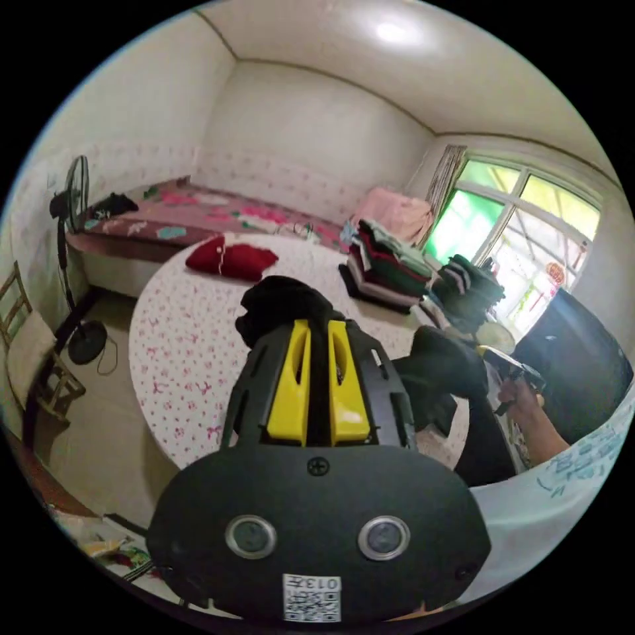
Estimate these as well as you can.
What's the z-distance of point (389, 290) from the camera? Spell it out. seventy-two centimetres
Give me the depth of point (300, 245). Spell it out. ninety-eight centimetres
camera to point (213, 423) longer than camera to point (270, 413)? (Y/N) Y
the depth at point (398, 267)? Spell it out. sixty-four centimetres
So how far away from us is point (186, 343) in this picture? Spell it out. thirty-two centimetres
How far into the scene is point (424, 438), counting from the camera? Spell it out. thirty-six centimetres
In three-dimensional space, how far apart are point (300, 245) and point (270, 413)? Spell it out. one hundred three centimetres
